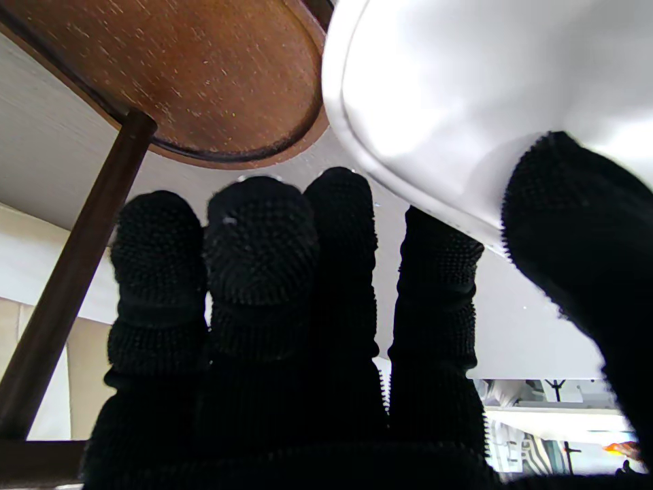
Question: What's the distance from my viewpoint to the spot at (77, 415)?
Answer: 283 millimetres

Question: What's the distance from my viewpoint to the spot at (303, 243)?
Answer: 68 millimetres

Question: What's the distance from my viewpoint to the spot at (179, 263)?
Answer: 79 millimetres

Question: What's the distance from my viewpoint to the spot at (80, 176)?
Answer: 233 millimetres

Question: What's the distance from my viewpoint to the spot at (437, 256)?
Answer: 124 millimetres

Question: What's the distance from my viewpoint to the spot at (226, 318)?
Answer: 75 millimetres

